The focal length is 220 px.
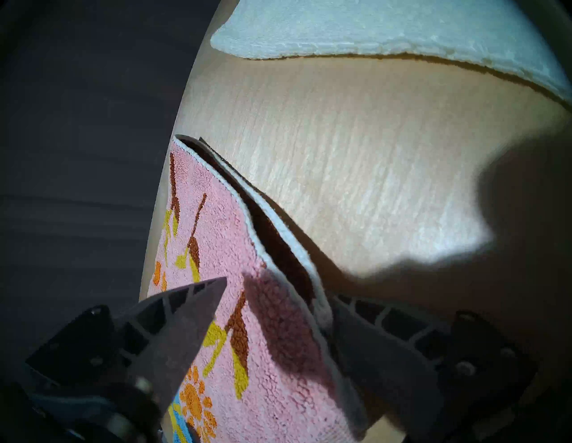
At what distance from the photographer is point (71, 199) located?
0.710m

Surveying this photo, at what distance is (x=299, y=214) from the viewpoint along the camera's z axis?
0.406ft

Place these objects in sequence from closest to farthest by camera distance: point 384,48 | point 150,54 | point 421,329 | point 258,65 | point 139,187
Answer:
point 421,329
point 384,48
point 258,65
point 150,54
point 139,187

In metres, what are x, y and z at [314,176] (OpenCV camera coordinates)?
(0.017, -0.024, 0.118)

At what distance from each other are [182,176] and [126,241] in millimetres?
938

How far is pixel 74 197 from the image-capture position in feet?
2.344

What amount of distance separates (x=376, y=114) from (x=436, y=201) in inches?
1.87

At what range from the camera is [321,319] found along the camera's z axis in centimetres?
9.0

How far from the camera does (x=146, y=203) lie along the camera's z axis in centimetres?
89.8

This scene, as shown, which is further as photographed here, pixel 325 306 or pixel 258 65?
pixel 258 65

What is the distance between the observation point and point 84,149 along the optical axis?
0.661 meters

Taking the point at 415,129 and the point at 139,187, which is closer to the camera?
the point at 415,129

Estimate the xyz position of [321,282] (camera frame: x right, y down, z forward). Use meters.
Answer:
(0.017, 0.029, 0.098)

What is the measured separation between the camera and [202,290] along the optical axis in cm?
9.7

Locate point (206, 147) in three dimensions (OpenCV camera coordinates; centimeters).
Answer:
(-7.6, -7.2, 21.1)

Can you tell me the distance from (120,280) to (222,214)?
1.171 m

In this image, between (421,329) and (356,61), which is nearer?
(421,329)

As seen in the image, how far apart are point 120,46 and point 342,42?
0.860m

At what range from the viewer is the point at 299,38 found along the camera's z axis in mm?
120

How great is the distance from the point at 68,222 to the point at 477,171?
115.2cm

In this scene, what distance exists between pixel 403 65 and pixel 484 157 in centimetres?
5.4

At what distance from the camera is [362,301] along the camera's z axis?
81 millimetres

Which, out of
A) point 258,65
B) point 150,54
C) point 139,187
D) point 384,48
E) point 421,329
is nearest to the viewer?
point 421,329
